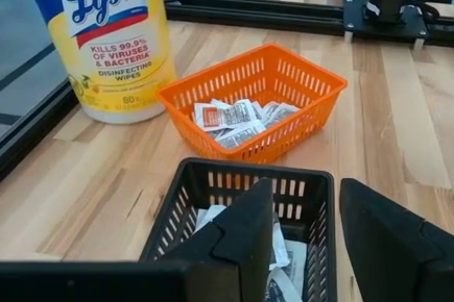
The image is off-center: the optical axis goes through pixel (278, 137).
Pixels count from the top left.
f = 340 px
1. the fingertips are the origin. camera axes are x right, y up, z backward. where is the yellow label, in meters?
(-0.168, 0.112, -0.186)
